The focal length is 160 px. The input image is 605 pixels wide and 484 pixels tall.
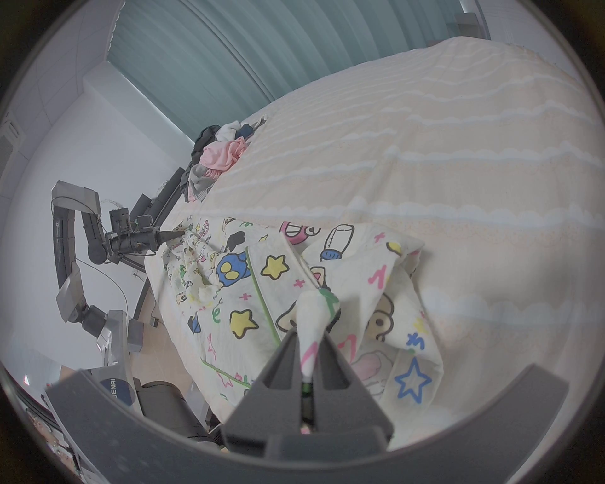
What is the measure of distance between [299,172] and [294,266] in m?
0.186

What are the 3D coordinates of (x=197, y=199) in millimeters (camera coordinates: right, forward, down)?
(-426, 580, -174)

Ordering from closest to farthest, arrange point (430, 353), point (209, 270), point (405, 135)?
point (430, 353)
point (405, 135)
point (209, 270)

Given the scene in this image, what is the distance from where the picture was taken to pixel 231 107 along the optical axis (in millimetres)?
1404

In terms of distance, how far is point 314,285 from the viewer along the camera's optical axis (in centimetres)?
11.4

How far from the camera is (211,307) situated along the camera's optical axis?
159mm

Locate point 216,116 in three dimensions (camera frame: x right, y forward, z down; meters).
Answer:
(-1.050, 1.537, -1.542)

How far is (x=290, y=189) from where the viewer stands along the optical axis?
0.807 ft

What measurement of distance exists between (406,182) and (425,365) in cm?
15.8

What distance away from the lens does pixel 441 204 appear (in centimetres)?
11.5

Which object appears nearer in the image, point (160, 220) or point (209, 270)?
point (209, 270)

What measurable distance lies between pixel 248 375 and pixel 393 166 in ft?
0.827

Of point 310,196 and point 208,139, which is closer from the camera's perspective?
point 310,196

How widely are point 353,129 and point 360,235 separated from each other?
23.7 centimetres

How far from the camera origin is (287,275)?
0.406 feet

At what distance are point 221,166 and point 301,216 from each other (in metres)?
0.489

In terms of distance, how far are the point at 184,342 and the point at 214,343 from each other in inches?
6.04

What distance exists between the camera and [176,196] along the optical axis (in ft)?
6.579

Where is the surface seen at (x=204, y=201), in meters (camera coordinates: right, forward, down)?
(-0.326, 0.488, -0.137)

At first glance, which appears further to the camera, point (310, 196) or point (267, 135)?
point (267, 135)

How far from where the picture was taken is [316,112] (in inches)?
15.21

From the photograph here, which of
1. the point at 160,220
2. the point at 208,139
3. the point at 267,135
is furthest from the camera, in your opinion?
the point at 160,220

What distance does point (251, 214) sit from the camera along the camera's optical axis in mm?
269
